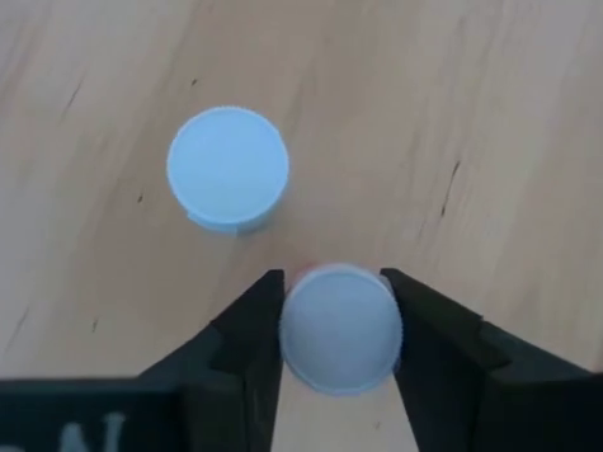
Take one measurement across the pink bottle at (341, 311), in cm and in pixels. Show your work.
True size ≈ 2.7 cm
Edges: (341, 263), (341, 395)
Size in the image = 395 - 263 = 132 px
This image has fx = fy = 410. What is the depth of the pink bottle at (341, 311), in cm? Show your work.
Distance = focal length * true size / size in the image = 410 * 2.7 / 132 = 8.4 cm
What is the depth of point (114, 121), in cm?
14.8
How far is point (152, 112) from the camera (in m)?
0.149
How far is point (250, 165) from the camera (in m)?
0.085
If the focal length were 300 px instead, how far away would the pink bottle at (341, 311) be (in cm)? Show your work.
Distance = focal length * true size / size in the image = 300 * 2.7 / 132 = 6.1 cm
